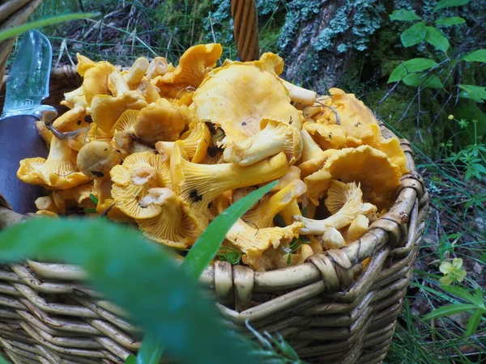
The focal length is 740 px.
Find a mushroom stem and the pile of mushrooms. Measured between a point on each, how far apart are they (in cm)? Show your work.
Mushroom stem: at (300, 94), depth ≈ 57.0 cm
Pile of mushrooms: at (218, 157), depth ≈ 52.1 cm
Difference in the image plane ≈ 7.9 cm
Depth difference = 57.0 − 52.1 = 4.9 cm
Distance = √(difference in the image plane² + depth difference²) = √(7.9² + 4.9²) = 9.3 cm
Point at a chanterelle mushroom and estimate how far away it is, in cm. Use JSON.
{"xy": [216, 179], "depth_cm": 48.5}
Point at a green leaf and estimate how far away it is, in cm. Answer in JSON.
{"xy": [219, 233], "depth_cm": 35.3}
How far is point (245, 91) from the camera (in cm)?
52.7
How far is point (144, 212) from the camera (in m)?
0.47
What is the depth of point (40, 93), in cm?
62.1
